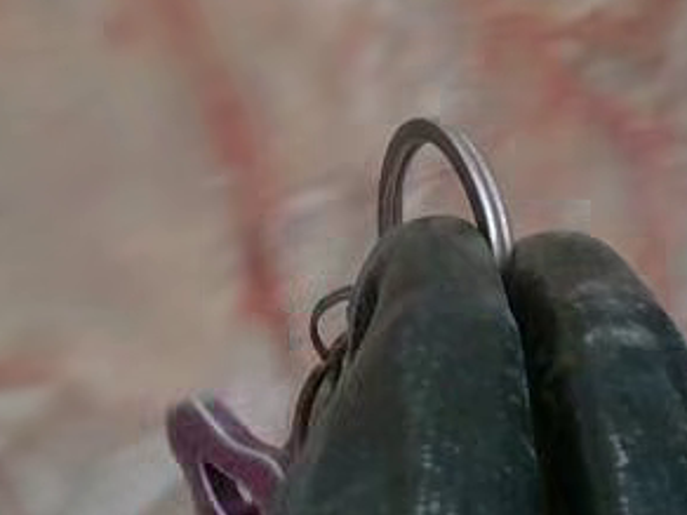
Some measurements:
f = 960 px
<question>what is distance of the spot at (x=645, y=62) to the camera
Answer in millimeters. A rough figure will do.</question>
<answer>597 mm</answer>
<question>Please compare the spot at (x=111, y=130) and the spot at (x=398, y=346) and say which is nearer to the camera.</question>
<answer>The spot at (x=398, y=346)</answer>
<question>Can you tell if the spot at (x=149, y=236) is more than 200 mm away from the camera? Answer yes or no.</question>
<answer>Yes</answer>
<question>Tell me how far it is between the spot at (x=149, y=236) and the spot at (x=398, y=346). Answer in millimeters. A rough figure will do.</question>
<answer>328 mm</answer>
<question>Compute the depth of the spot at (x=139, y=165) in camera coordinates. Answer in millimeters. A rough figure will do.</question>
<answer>368 mm</answer>
